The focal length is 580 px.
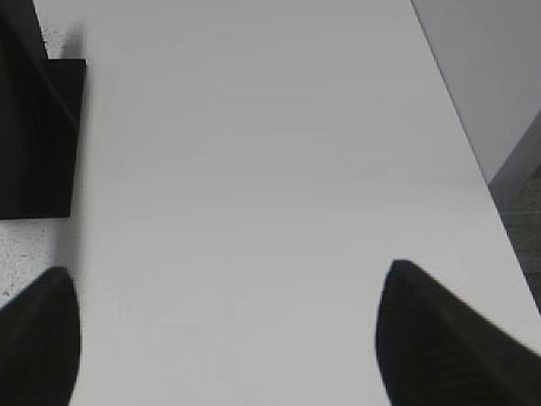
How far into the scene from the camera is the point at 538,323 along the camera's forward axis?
1.261 ft

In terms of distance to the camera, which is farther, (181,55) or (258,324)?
(181,55)

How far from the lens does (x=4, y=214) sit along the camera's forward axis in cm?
38.2

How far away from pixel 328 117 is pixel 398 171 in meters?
0.071

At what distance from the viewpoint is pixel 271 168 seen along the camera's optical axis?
431 millimetres

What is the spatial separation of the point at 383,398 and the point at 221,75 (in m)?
0.281

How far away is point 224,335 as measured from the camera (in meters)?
0.356

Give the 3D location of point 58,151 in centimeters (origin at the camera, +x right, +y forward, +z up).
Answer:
(-15.6, 41.7, 3.8)

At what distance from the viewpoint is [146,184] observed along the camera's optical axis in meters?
0.413

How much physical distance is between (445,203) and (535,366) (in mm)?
358

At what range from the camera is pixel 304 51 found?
509 millimetres

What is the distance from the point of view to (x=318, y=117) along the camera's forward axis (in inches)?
18.34

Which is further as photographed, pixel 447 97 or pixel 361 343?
pixel 447 97

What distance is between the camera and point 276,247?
15.51 inches

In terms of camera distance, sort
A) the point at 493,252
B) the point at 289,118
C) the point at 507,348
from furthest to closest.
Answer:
the point at 289,118
the point at 493,252
the point at 507,348

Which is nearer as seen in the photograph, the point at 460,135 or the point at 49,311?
the point at 49,311

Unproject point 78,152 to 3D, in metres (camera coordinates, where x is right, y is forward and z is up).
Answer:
(-0.144, 0.424, 0.038)

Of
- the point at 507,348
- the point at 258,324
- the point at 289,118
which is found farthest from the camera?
the point at 289,118

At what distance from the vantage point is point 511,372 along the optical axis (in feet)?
0.267

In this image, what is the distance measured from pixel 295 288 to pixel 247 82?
0.623ft

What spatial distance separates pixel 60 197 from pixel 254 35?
9.03 inches

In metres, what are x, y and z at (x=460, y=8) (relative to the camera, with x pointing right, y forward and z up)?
(0.152, 0.472, 0.156)
